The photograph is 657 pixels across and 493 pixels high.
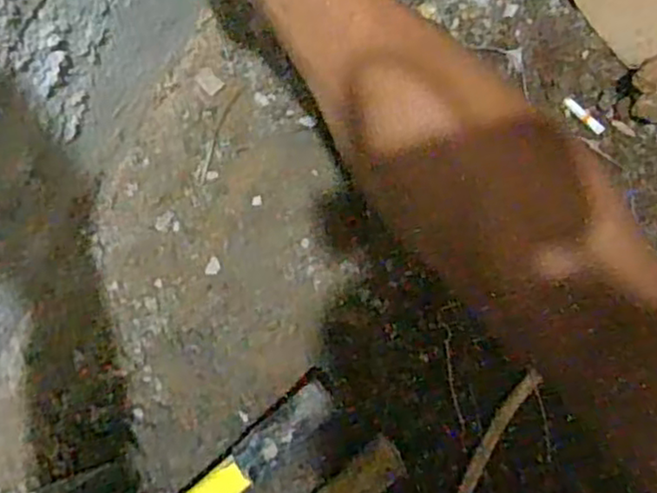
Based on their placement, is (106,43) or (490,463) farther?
(490,463)

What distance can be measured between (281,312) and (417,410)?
0.134m

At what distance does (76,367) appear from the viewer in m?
0.578

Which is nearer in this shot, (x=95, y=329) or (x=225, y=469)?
(x=225, y=469)

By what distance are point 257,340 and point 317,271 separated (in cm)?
7.2

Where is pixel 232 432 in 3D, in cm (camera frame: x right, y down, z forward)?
(-7.2, 14.0, 56.7)

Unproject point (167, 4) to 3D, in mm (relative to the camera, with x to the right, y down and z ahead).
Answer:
(-125, -189, 521)

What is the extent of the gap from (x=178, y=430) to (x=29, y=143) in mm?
249

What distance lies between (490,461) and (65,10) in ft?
1.445

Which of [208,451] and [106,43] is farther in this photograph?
[208,451]

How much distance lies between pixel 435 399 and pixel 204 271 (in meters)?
0.213

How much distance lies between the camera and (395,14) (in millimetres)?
277

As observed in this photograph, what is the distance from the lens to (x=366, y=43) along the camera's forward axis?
0.280 metres

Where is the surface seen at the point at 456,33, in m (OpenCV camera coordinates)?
(0.118, -0.194, 0.593)

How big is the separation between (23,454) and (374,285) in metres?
0.298

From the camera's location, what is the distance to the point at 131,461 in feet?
1.886

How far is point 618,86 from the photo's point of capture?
56.0cm

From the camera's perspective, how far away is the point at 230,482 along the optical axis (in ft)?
1.683

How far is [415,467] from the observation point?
1.851 ft

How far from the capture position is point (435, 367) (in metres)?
0.561

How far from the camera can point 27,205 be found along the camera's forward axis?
497 millimetres
